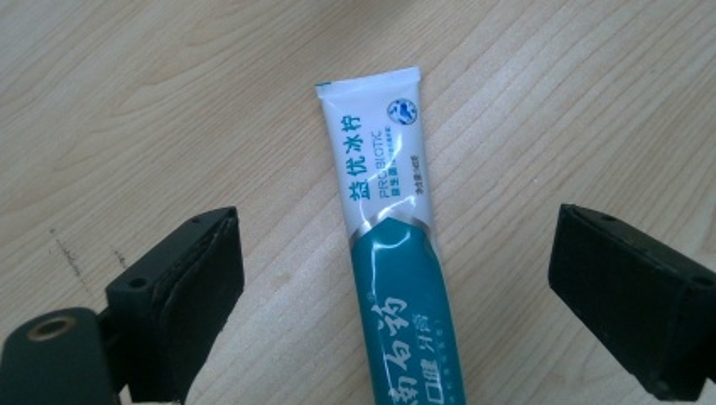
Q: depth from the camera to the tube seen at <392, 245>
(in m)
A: 0.138
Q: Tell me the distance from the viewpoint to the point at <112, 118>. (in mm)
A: 187
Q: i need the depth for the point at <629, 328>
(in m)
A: 0.074
